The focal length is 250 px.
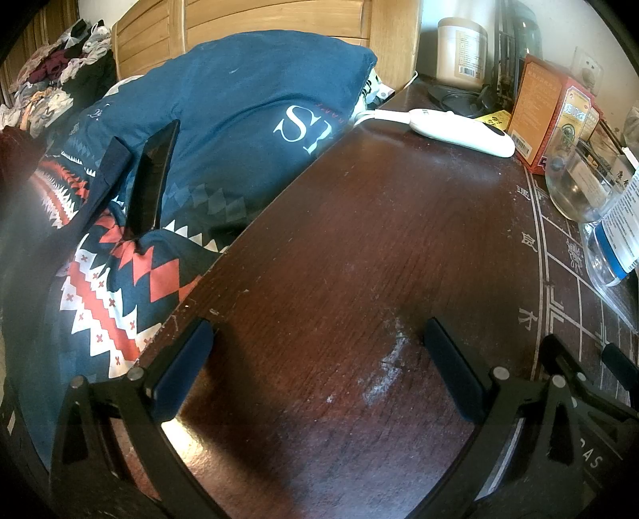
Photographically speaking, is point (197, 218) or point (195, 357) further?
point (197, 218)

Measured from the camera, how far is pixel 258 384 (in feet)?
0.38

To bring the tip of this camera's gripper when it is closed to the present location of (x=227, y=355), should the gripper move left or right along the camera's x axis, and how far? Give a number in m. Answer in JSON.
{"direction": "left", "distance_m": 0.053}

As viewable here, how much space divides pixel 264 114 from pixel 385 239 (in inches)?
10.38

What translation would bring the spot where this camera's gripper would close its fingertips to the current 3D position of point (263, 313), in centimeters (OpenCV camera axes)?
(-3.3, 0.2, 1.3)

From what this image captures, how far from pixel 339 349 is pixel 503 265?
0.14 m

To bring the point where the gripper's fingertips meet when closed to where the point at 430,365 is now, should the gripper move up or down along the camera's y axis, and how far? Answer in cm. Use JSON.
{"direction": "down", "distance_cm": 2.8}

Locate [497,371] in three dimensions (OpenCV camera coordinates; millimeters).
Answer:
(67, 44, 64)

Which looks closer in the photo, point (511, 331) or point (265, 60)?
point (511, 331)

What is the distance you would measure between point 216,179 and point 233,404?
0.956ft

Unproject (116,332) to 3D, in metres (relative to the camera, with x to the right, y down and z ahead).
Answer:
(-0.250, 0.099, 0.213)

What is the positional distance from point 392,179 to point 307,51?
0.993ft

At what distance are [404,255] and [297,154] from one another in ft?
0.69

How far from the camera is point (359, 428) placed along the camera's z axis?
0.10 metres

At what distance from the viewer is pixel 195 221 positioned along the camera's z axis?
30.4cm

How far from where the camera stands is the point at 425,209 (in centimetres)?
19.1

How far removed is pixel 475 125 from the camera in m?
0.24

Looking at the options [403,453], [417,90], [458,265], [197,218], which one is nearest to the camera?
[403,453]

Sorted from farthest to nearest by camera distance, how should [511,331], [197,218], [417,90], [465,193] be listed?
1. [417,90]
2. [197,218]
3. [465,193]
4. [511,331]

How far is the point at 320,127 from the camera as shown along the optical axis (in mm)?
307

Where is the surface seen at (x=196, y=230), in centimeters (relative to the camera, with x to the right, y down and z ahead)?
(-16.4, -3.1, 29.8)

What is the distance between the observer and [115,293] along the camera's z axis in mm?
252

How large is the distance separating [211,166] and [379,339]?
322 millimetres

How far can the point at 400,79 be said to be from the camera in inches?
18.26

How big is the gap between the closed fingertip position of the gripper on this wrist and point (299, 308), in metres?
0.02

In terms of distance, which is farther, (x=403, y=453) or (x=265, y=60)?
(x=265, y=60)

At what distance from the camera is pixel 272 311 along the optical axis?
5.66 inches
